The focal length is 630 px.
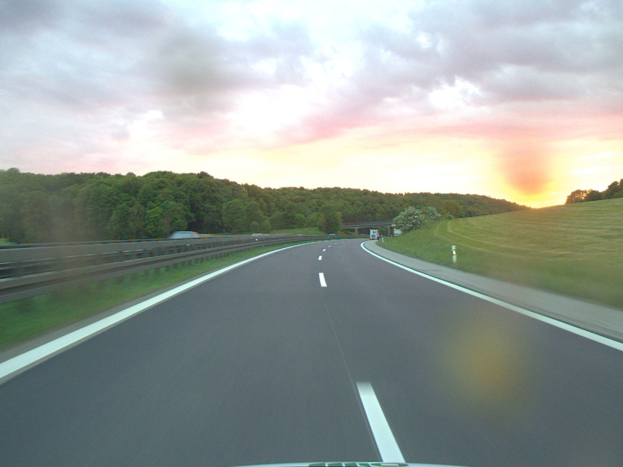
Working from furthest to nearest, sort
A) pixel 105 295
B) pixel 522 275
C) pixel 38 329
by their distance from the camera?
pixel 522 275, pixel 105 295, pixel 38 329

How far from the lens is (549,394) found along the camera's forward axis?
6.06 m

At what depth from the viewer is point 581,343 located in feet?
29.6

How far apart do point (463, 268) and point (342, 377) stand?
2180 cm

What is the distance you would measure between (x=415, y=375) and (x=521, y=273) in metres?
15.4

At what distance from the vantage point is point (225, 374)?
22.3ft

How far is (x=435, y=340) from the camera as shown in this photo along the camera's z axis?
9145 millimetres

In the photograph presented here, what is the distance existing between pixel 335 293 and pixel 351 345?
718 cm

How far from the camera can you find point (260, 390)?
6.21 m

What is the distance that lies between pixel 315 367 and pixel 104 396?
7.92ft

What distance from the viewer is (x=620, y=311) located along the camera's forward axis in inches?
496

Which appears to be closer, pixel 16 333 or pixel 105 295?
pixel 16 333

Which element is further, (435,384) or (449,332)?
(449,332)

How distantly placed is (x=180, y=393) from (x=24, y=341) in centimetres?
350

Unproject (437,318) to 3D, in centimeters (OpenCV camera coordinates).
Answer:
(230, 148, 1143)

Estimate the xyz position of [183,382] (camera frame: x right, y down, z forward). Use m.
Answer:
(-1.29, 1.44, 6.41)

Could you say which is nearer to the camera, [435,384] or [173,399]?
[173,399]

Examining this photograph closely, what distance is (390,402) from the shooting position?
223 inches

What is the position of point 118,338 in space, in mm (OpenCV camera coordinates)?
(-2696, 1401, 8842)

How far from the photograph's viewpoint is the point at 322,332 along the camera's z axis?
9.75m

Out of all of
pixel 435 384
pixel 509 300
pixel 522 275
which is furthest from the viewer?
pixel 522 275

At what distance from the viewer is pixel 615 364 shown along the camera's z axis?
7.48 metres

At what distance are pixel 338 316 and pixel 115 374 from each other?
17.9 feet
